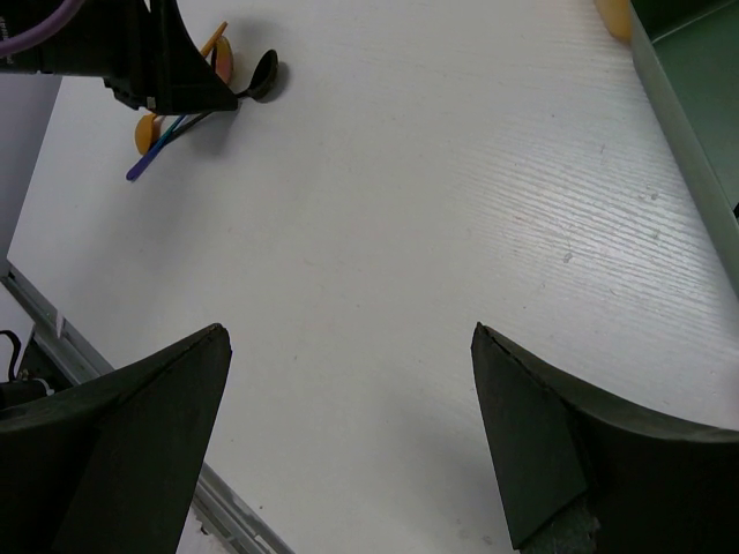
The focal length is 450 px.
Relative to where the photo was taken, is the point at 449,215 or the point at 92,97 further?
the point at 92,97

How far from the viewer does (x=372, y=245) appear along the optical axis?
0.35 meters

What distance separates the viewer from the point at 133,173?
0.52m

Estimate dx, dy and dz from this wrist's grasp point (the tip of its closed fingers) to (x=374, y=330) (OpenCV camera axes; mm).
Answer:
(10, 18, 187)

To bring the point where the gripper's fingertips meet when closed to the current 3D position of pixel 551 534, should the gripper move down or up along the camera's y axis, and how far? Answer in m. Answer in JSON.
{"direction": "down", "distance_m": 0.032}

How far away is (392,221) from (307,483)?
0.21m

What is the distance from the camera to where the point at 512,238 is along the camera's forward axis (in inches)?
11.50

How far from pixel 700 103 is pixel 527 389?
9.48 inches

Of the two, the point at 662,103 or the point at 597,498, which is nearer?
the point at 597,498

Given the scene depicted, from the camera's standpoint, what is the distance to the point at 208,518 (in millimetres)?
401

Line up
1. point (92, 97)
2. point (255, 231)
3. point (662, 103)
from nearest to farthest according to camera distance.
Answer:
1. point (662, 103)
2. point (255, 231)
3. point (92, 97)

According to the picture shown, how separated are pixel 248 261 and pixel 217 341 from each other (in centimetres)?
28.6

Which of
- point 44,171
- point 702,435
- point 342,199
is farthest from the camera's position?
point 44,171

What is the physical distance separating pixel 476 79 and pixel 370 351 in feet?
0.69

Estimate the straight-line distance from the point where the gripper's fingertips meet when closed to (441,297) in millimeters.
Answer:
172

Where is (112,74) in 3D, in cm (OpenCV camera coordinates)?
(-20.7, -16.8, 35.9)

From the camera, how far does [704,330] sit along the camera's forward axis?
23.5 cm

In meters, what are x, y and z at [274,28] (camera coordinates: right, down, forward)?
(-0.092, -0.245, 0.429)

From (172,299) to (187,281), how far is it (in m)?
0.03

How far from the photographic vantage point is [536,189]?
28.7cm

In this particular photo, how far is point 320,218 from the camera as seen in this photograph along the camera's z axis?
0.37 metres

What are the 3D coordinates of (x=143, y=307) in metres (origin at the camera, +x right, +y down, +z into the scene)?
(-0.246, 0.026, 0.489)

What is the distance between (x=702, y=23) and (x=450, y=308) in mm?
215

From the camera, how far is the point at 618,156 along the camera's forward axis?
265mm

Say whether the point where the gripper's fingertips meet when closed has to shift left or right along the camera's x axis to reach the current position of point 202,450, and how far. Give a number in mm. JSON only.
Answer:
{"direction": "left", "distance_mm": 40}

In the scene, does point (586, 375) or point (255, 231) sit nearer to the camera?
point (586, 375)

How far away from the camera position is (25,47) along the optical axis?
0.30 meters
